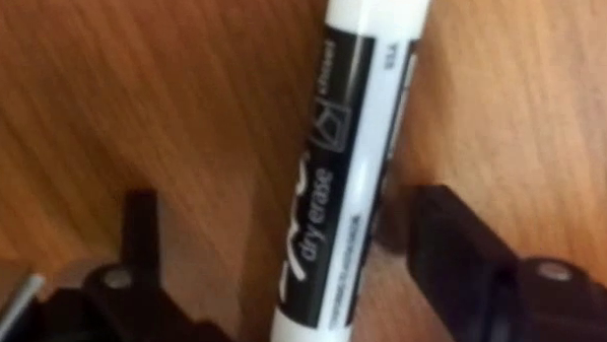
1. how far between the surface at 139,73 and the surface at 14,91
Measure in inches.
1.0 in
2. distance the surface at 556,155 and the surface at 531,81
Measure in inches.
0.7 in
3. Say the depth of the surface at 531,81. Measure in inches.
6.5 in
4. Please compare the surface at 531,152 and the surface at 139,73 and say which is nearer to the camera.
the surface at 139,73
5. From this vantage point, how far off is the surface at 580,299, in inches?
4.8 in
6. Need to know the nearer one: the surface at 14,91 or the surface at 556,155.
the surface at 14,91
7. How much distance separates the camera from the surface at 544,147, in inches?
6.8 in
